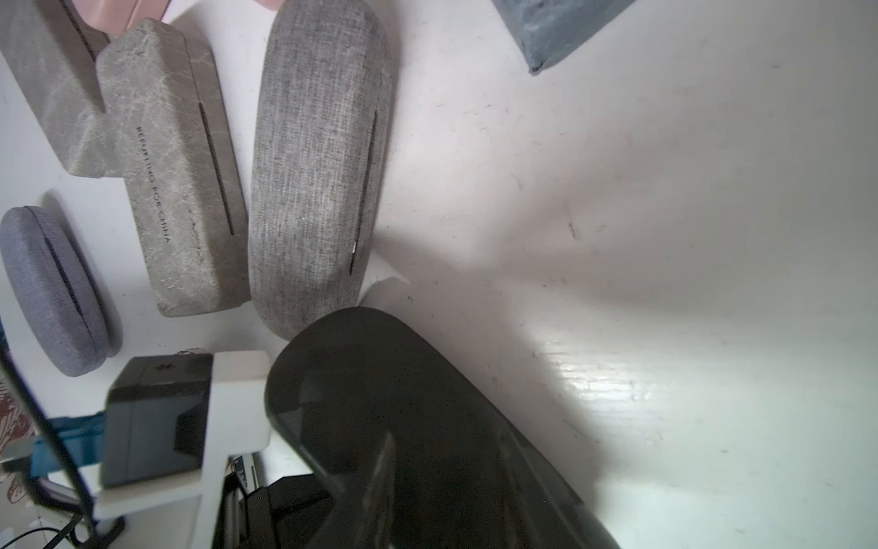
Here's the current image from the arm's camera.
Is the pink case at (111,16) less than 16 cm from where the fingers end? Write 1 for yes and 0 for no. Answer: 0
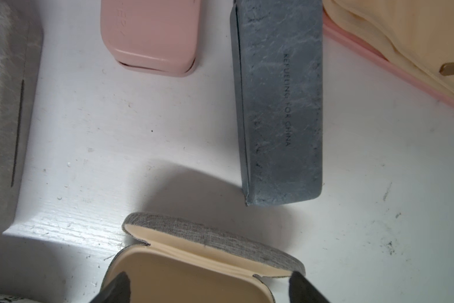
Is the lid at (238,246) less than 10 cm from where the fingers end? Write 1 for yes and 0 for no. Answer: 1
